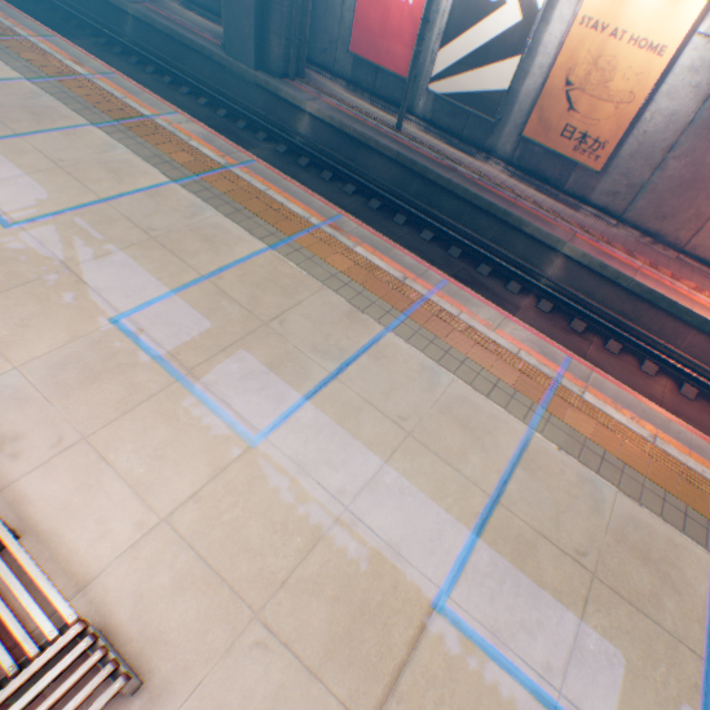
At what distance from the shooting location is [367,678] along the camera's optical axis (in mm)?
4256

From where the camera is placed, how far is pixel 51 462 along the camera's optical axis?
509 centimetres

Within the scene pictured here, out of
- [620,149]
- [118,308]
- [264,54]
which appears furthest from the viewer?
[264,54]

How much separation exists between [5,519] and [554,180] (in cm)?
1535

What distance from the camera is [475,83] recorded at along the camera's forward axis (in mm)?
12593

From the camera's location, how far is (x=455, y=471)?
19.5ft

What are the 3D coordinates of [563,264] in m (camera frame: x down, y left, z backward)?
(-2.66, -6.13, -11.72)

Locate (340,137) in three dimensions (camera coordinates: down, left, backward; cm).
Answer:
(-758, 46, -1428)

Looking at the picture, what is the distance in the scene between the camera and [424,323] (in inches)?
312

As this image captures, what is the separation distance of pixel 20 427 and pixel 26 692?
9.82 ft

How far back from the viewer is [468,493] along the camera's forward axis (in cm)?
577

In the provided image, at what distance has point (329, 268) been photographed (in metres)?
8.50

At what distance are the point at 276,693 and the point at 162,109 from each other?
13.5 metres

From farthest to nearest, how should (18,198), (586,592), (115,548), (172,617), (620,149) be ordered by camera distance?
1. (620,149)
2. (18,198)
3. (586,592)
4. (115,548)
5. (172,617)

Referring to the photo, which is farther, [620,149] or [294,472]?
[620,149]

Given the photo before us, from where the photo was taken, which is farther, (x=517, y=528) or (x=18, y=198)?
(x=18, y=198)

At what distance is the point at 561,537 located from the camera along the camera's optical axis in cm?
558

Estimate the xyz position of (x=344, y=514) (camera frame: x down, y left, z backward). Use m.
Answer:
(2.00, 0.11, -5.28)

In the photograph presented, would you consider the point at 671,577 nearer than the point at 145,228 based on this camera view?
Yes

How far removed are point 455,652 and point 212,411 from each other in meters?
4.15

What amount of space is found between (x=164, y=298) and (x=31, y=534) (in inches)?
149

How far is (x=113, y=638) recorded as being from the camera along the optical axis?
4.15 meters

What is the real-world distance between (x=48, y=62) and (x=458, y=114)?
12.5 metres
